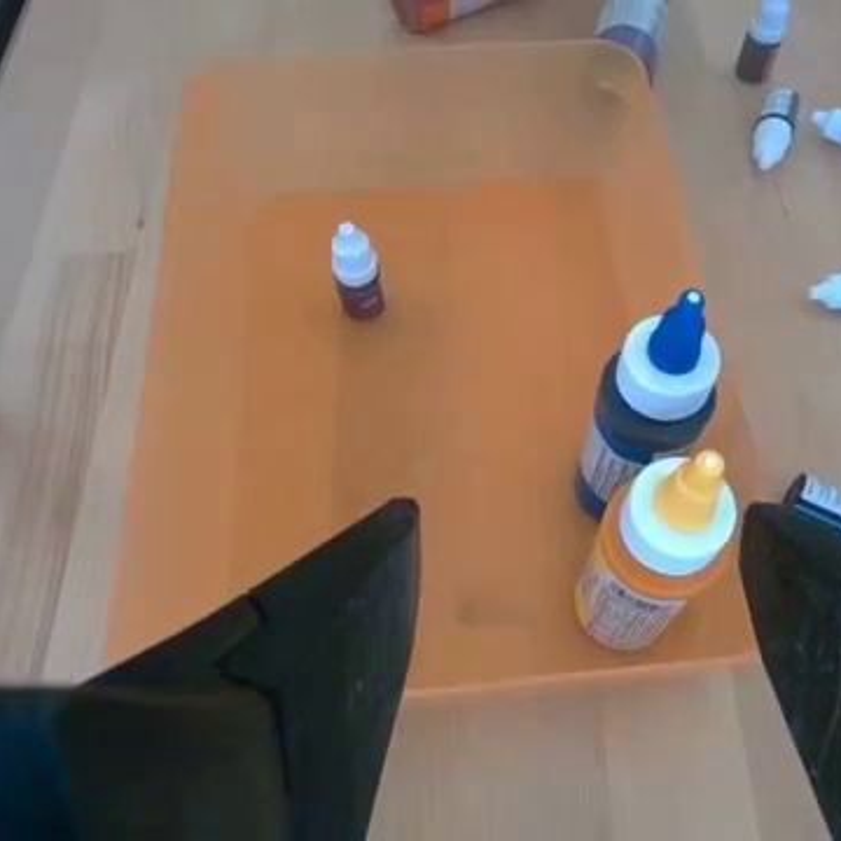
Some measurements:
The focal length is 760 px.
**Question:** If I tell someone standing where the camera is to look left of the blue-capped bottle located at (655, 409) to find the tiny dropper located at (353, 272), is that correct advice?
**Answer:** Yes

**Question:** If the photo were mistakenly rotated 180 degrees and then flipped left-to-right, which side of centre would the blue-capped bottle located at (655, 409) be on, left or right?
**Answer:** Right

